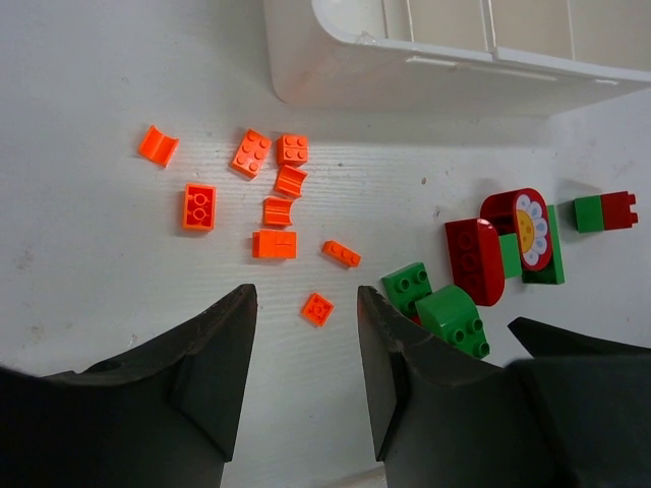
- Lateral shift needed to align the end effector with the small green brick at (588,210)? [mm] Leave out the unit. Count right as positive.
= 235
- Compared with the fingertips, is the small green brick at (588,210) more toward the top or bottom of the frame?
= top
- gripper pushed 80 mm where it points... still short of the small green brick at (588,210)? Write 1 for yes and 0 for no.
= 1
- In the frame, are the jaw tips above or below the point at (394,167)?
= below
